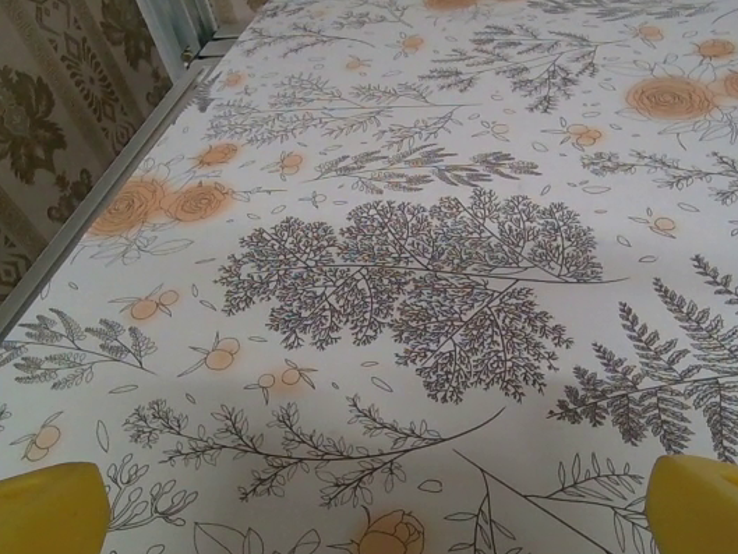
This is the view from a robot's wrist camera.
Question: i need the depth for the spot at (147, 339)
Give it in metres.
Answer: 0.218

Question: I'd like to know the distance between the spot at (480, 16) and the spot at (494, 543). Give it in metres.
Answer: 0.330

Question: How far does the spot at (589, 457) lie from the point of view of this shot in metres?
Answer: 0.162

Question: Which one is more distant from the lens: the spot at (23, 317) or the spot at (242, 489)?
Answer: spot at (23, 317)

Question: If you measured straight from the spot at (242, 489) to the spot at (147, 339) with a ruler, what would you get in metres?
Answer: 0.080

